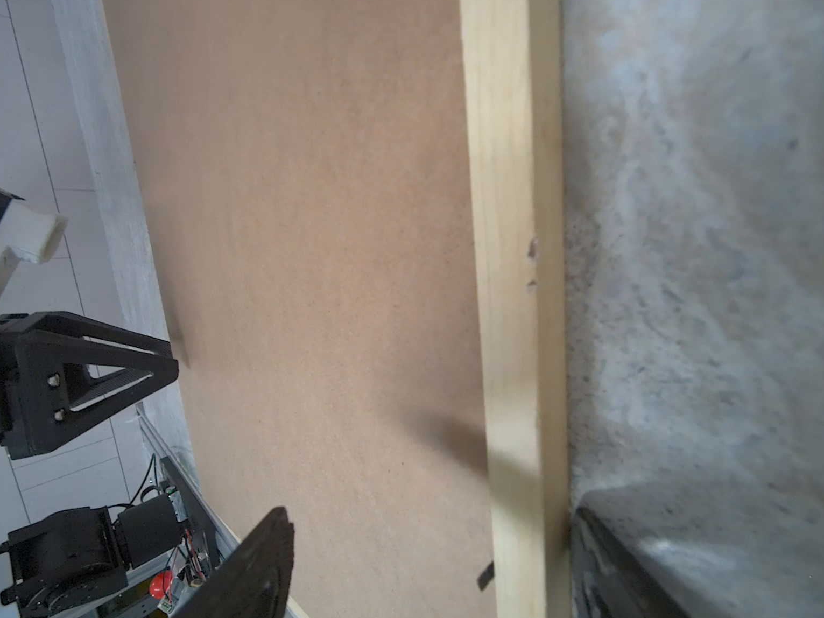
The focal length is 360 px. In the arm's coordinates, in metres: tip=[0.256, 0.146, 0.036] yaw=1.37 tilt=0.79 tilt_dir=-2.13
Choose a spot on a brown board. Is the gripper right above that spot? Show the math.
Brown board: pixel (291, 84)
Where the gripper would land: (478, 489)
Offset right in the picture: about -0.080 m
Offset up in the picture: about 0.122 m
Picture right, in the arm's axes = (cos(yaw), sin(yaw)) = (cos(1.37), sin(1.37)) = (0.199, 0.980)
Picture up, in the arm's axes = (-sin(yaw), cos(yaw)) = (-0.980, 0.199)
Move = offset right * picture right + offset up * picture up = -0.080 * (0.199, 0.980) + 0.122 * (-0.980, 0.199) = (-0.135, -0.054) m
Goal = tip + move = (0.256, 0.146) + (-0.135, -0.054) = (0.121, 0.092) m
Distance to move = sqrt((-0.135)^2 + (-0.054)^2) = 0.145 m
Lined up (within 0.02 m)? 0.145 >= 0.02, so no
